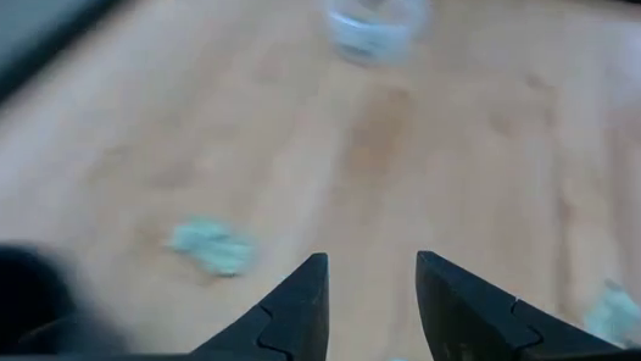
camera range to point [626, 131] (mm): 374
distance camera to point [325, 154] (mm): 344
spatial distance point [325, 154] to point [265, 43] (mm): 167
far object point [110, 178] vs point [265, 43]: point [265, 43]
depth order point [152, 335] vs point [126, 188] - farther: point [126, 188]
